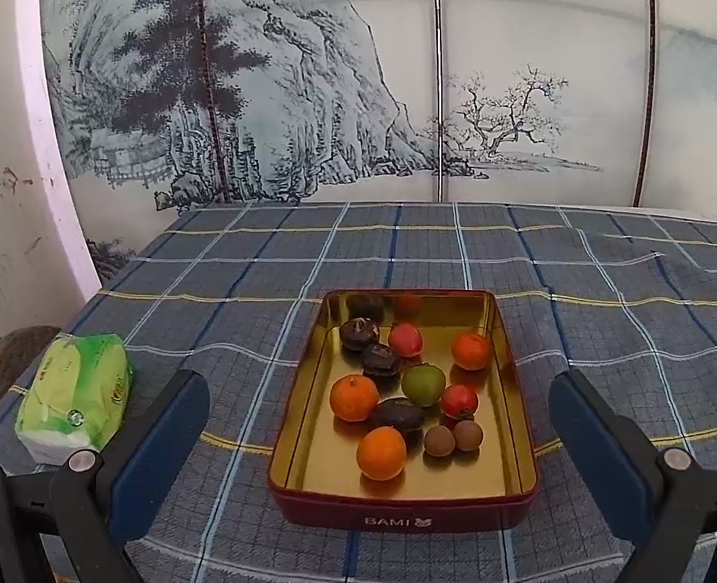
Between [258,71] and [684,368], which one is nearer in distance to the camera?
[684,368]

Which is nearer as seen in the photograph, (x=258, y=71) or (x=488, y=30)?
(x=488, y=30)

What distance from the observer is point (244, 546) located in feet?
0.784

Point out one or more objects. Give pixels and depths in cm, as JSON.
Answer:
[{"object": "painted folding screen", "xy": [446, 73], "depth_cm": 73.8}, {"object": "red tin tray", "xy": [514, 401], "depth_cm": 30.0}, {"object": "green tissue pack", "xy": [76, 399], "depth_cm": 28.7}, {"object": "green fruit", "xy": [423, 383], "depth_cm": 33.4}, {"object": "blue plaid tablecloth", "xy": [644, 336], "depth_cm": 38.0}]

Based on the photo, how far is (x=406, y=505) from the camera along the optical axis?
22.2 cm

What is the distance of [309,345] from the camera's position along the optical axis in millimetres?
359

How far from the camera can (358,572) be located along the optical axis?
0.222 m

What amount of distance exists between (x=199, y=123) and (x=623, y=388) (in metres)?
0.911

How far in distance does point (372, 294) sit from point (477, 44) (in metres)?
0.618

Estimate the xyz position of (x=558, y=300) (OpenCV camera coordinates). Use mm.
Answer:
(248, 15, 460)

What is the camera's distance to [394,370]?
0.370 meters

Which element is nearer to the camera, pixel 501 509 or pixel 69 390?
pixel 501 509

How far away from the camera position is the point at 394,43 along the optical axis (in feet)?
2.326

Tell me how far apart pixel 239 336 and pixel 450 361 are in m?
0.225

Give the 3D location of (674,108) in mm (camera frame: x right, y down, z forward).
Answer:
(740, -411, 658)

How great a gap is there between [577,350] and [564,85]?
0.630m

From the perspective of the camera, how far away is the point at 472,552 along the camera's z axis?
0.227 metres

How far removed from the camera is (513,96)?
0.740 meters
